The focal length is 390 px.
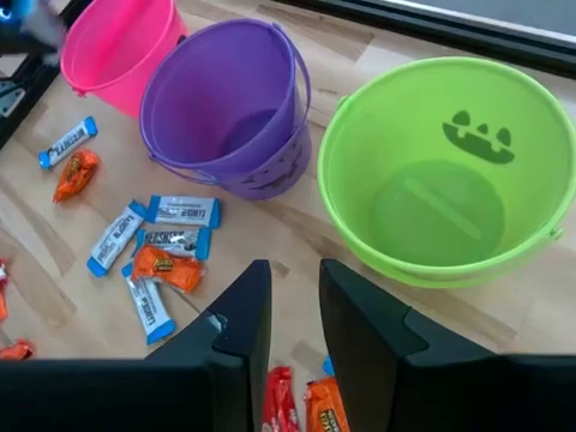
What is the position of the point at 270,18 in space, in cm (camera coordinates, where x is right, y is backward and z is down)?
(-2.2, -49.2, -25.0)

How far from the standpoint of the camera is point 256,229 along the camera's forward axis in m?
0.396

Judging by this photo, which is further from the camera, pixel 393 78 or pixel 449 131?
pixel 449 131

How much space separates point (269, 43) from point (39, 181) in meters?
0.403

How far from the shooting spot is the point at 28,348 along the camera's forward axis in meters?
0.429

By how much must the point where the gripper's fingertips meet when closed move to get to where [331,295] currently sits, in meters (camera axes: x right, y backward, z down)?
(0.006, 0.016, 0.001)

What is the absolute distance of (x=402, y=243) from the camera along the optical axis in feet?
1.129

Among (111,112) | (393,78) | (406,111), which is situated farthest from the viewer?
(111,112)

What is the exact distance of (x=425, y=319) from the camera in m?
0.073

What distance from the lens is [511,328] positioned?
0.299 metres

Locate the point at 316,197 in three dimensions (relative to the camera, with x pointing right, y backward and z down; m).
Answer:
(0.027, -0.388, -0.018)

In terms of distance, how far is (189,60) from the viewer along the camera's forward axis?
362 millimetres

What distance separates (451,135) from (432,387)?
30.1cm

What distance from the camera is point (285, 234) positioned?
385 mm

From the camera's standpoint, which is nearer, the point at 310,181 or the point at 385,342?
the point at 385,342

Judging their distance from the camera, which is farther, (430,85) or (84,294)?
(84,294)

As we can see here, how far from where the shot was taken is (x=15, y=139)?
0.588 metres

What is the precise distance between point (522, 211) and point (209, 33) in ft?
0.971

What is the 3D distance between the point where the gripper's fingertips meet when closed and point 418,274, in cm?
13.7

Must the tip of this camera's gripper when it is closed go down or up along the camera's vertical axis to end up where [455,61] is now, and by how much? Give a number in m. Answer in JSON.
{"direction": "up", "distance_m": 0.118}

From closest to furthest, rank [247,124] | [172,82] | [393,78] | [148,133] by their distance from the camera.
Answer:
1. [393,78]
2. [148,133]
3. [172,82]
4. [247,124]

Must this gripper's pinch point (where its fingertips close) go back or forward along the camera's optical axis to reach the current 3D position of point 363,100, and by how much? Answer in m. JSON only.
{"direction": "forward", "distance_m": 0.168}

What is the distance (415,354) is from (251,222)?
0.345 meters

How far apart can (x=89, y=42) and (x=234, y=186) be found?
273 millimetres

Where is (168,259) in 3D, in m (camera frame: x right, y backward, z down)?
(-0.123, -0.398, 0.045)

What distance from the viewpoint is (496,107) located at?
270 mm

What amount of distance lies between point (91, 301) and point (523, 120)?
1.449ft
